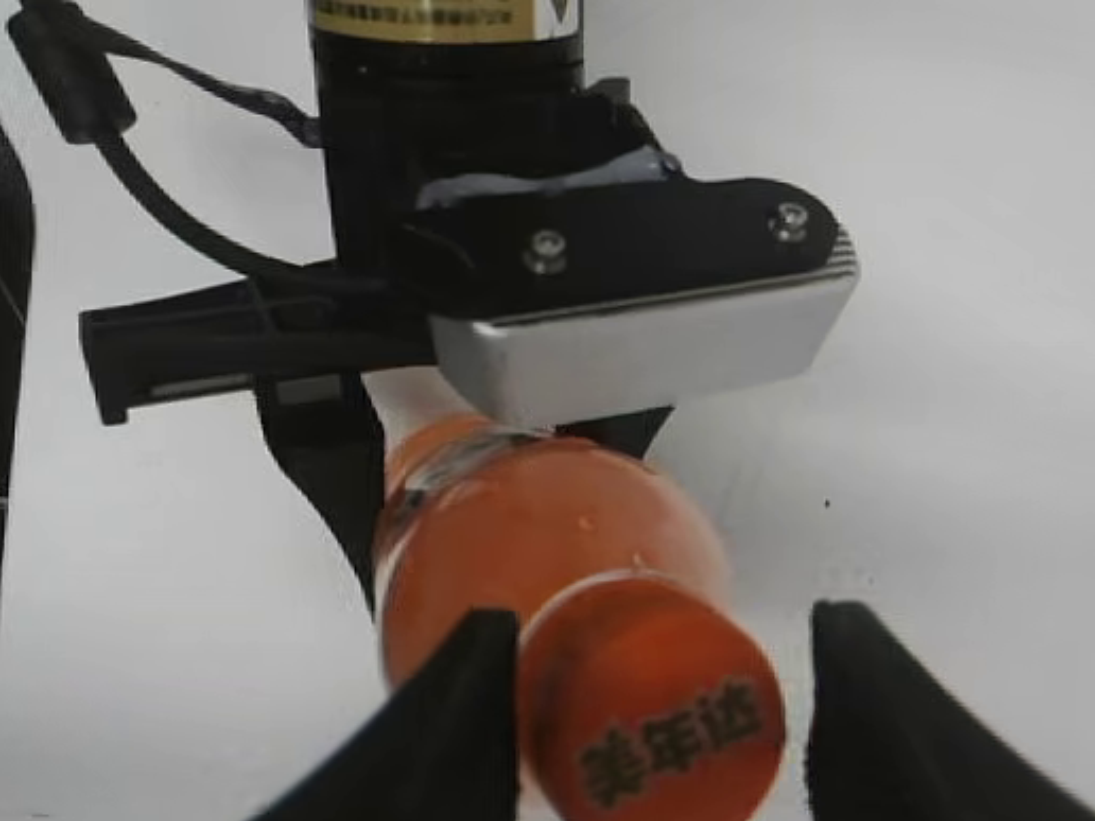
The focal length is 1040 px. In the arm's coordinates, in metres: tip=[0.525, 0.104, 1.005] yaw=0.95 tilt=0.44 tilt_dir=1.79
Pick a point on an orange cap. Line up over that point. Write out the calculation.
Orange cap: pixel (658, 741)
Where the gripper would land: (672, 688)
Offset right in the image: about -0.003 m
Offset up in the image: about -0.004 m
Image right, in the arm's axes = (cos(yaw), sin(yaw)) = (cos(0.95), sin(0.95)) = (0.582, 0.813)
Image up, in the arm's axes = (-sin(yaw), cos(yaw)) = (-0.813, 0.582)
Move = offset right * image right + offset up * image up = -0.003 * (0.582, 0.813) + (-0.004) * (-0.813, 0.582) = (0.002, -0.005) m
Target = tip + move = (0.525, 0.104) + (0.002, -0.005) = (0.527, 0.099) m
Distance to move = sqrt(0.002^2 + (-0.005)^2) = 0.005 m
Lined up before moving (within 0.02 m)? 0.005 < 0.02, so yes
